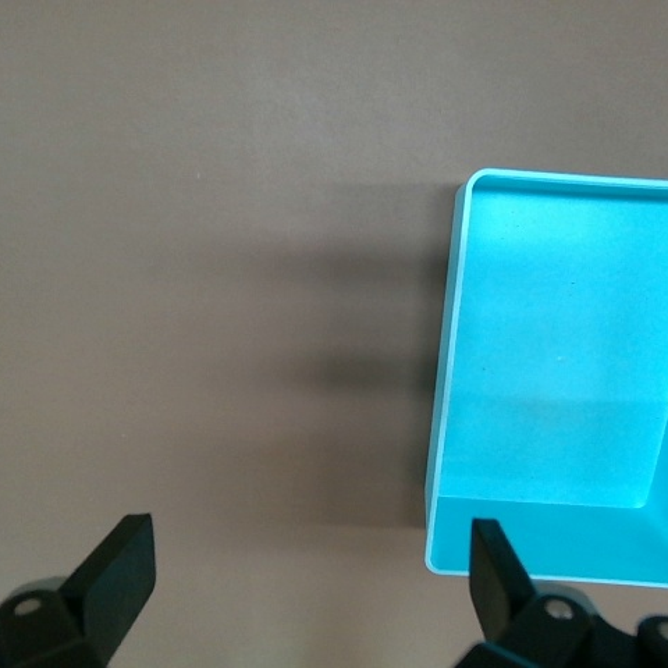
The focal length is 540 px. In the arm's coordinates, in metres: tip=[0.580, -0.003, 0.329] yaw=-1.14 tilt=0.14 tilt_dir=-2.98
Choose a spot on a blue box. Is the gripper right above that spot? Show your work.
Blue box: at (617, 323)
Going straight down, the gripper lands at: (350, 310)
Offset right in the image: about 0.242 m
Offset up in the image: about -0.014 m
Image right, in the arm's axes = (cos(yaw), sin(yaw)) = (cos(-1.14), sin(-1.14)) = (0.418, -0.909)
Image up, in the arm's axes = (-sin(yaw), cos(yaw)) = (0.909, 0.418)
Move = offset right * image right + offset up * image up = 0.242 * (0.418, -0.909) + (-0.014) * (0.909, 0.418) = (0.088, -0.226) m
New position = tip + move = (0.580, -0.003) + (0.088, -0.226) = (0.668, -0.229) m
Distance to move = sqrt(0.088^2 + (-0.226)^2) = 0.243 m
Lined up (within 0.02 m)? 0.243 >= 0.02, so no
